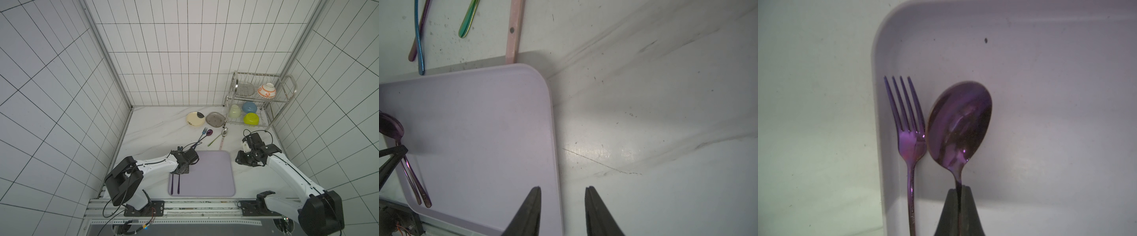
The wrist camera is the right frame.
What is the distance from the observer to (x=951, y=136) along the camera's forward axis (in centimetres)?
8.4

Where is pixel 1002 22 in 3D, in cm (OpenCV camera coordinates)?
(3.2, -5.6, 8.2)

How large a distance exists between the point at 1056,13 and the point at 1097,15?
0.075 feet

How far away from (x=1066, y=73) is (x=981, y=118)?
5.9 centimetres

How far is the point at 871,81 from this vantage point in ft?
0.32

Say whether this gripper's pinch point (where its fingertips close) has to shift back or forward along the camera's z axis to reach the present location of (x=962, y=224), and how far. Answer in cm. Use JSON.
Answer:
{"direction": "back", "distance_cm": 3.0}

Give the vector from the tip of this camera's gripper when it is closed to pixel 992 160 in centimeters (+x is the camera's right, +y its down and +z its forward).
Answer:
(3.0, -2.1, 0.1)

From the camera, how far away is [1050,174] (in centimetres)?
9.4

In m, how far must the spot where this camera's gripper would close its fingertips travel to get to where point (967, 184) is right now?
0.01

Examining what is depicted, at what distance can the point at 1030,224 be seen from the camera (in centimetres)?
10.3

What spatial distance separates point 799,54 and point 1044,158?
0.19m

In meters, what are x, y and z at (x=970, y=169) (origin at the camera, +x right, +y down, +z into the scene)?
(0.016, 0.037, 0.099)

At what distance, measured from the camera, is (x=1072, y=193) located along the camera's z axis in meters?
0.10

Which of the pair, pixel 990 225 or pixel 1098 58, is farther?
pixel 990 225

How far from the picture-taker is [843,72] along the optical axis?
0.324ft

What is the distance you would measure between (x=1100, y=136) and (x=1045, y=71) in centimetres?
5.4

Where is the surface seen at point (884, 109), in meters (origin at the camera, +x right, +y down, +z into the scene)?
(-0.049, -0.006, 0.097)

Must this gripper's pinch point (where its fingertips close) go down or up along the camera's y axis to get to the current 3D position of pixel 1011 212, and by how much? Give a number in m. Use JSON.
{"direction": "down", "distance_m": 0.019}

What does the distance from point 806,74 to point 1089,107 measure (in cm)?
20.3

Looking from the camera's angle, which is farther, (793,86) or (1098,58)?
(793,86)

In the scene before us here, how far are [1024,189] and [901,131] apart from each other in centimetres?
9.8

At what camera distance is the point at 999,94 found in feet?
0.29

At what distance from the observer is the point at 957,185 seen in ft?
0.29

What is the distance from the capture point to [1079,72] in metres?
0.08
